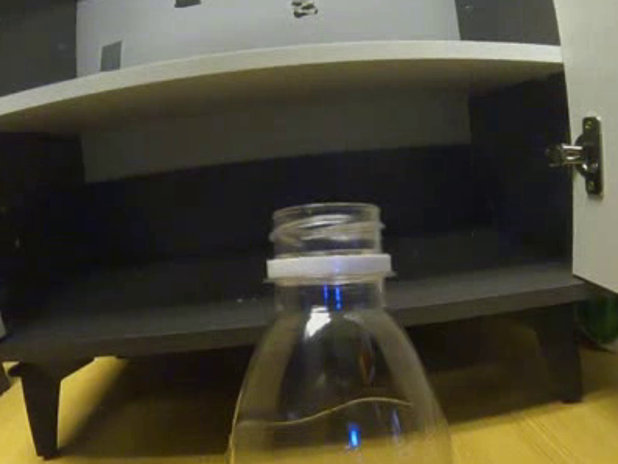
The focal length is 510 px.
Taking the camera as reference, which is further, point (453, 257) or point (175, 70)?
point (453, 257)

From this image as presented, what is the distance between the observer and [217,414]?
43.5cm

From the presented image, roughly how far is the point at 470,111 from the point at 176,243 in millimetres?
398

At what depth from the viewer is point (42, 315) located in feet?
1.262

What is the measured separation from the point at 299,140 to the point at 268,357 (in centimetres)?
48.6

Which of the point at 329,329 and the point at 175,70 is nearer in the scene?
the point at 329,329

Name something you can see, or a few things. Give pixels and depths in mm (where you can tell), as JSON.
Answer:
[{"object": "cabinet shelves", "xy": [263, 72], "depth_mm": 330}, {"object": "clear uncapped bottle", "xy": [343, 456]}]

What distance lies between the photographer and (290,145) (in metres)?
0.573

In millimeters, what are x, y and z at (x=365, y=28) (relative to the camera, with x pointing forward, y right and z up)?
(591, 67, 299)

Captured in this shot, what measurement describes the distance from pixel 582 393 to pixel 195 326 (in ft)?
1.161

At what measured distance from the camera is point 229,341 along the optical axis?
333 mm

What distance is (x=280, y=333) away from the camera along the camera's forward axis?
11.3 cm

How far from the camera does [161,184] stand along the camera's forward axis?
56.7 cm

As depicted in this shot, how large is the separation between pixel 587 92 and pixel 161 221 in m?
0.473

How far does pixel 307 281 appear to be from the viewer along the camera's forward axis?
0.368 feet

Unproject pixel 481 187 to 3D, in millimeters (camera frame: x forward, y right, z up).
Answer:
(560, 202, 62)

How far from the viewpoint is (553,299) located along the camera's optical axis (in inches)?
13.33

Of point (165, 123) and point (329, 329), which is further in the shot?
point (165, 123)
